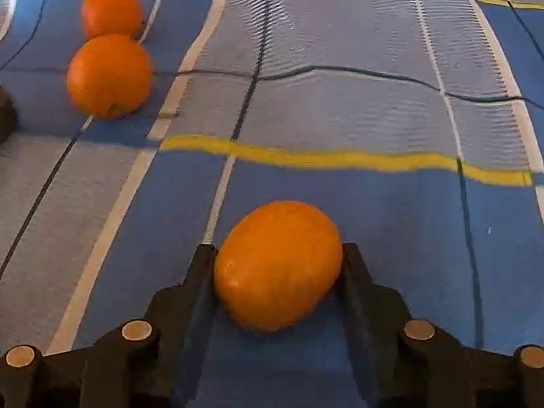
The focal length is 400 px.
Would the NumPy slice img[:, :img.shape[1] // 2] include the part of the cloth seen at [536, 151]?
no
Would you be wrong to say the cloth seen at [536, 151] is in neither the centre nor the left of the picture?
no
